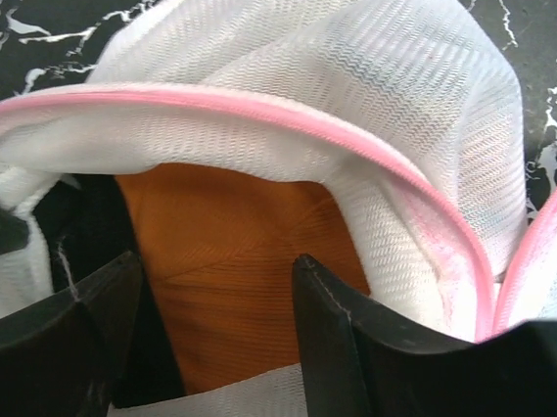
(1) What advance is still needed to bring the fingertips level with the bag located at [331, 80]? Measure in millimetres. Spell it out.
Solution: Thirty millimetres
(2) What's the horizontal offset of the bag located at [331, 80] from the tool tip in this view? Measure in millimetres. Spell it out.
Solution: Right by thirty-seven millimetres
